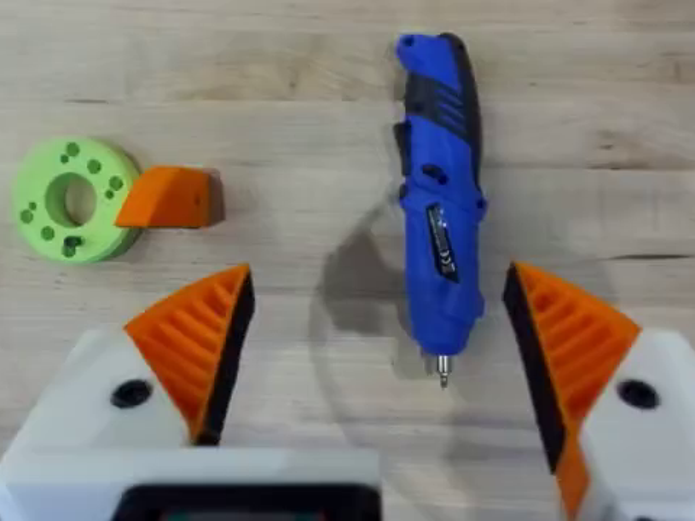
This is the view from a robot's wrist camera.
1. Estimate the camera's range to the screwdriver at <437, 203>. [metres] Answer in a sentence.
From the lens, the screwdriver at <437, 203> is about 0.320 metres away.
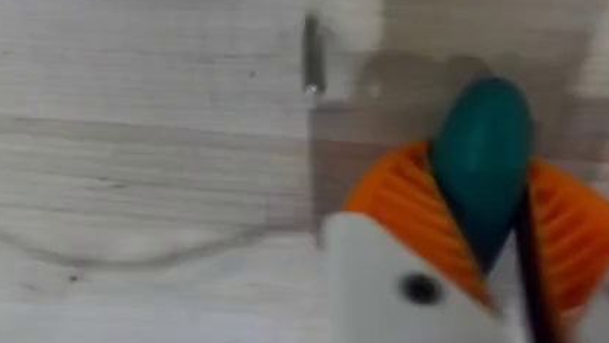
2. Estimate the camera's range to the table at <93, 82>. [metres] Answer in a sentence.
From the lens, the table at <93, 82> is about 0.179 metres away.
